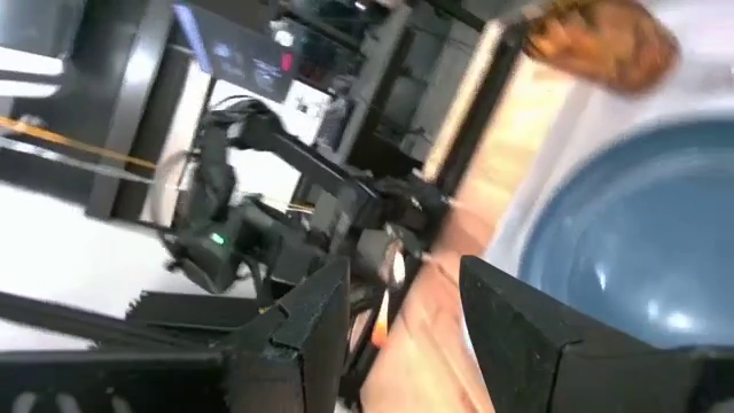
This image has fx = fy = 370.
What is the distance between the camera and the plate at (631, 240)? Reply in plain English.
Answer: About 12.7 inches from the camera.
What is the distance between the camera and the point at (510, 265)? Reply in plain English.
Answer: About 17.7 inches from the camera.
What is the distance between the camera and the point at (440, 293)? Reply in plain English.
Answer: About 23.2 inches from the camera.
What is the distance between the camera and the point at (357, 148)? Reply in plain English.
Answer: About 40.1 inches from the camera.
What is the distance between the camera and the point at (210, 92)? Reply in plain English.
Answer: About 123.1 inches from the camera.
